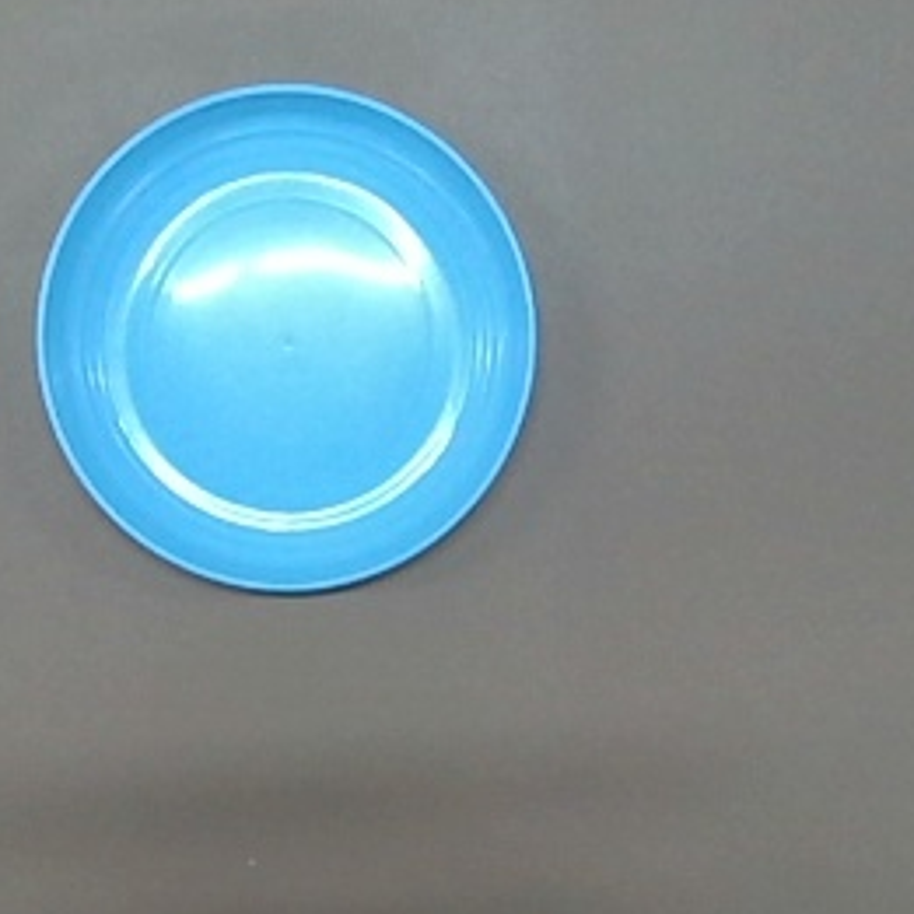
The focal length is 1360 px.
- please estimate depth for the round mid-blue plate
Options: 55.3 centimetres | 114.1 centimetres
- 55.3 centimetres
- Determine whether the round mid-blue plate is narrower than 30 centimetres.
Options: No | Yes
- Yes
